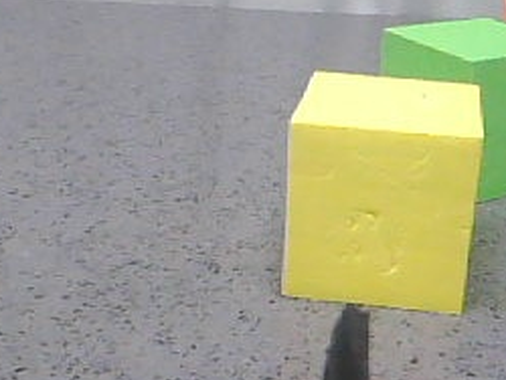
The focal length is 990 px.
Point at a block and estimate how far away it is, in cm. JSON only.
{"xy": [387, 148], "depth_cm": 30.6}
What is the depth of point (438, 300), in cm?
32.6
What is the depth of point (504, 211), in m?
0.412
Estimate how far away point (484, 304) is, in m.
0.335
